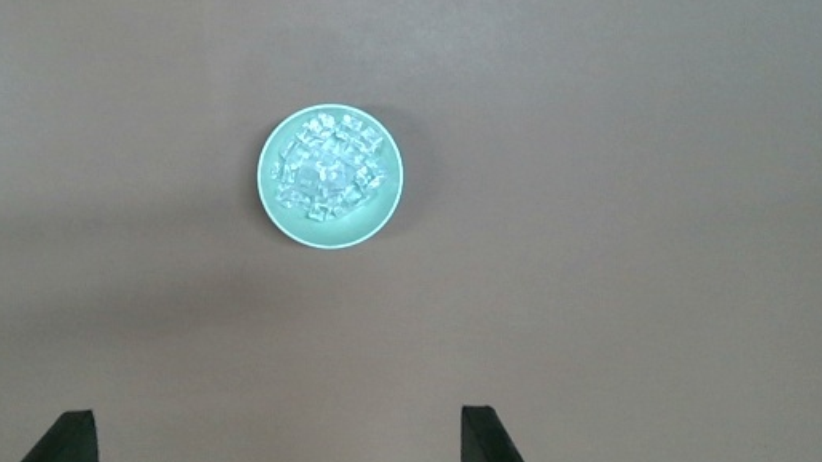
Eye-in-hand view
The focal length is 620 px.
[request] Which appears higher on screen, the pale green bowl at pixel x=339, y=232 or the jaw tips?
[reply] The pale green bowl at pixel x=339, y=232.
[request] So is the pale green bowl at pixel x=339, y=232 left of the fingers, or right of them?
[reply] Right.
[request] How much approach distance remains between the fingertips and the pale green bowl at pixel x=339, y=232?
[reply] 43.4 centimeters.
